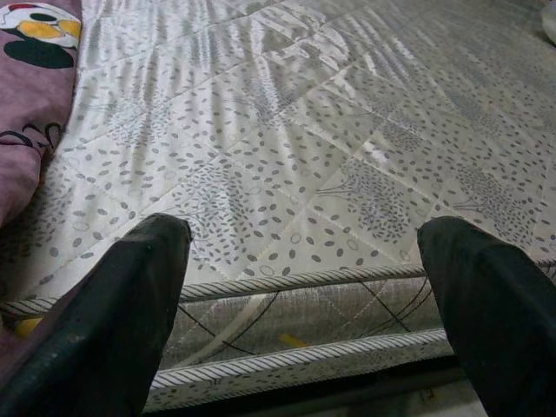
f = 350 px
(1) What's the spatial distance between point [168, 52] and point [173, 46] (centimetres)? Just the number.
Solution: 1.7
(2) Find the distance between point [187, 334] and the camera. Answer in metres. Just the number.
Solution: 0.250
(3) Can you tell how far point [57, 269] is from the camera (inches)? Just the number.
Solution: 9.4
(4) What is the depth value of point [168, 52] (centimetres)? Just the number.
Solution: 44.2
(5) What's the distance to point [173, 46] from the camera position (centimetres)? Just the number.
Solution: 45.3
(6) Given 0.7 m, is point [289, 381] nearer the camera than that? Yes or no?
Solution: Yes
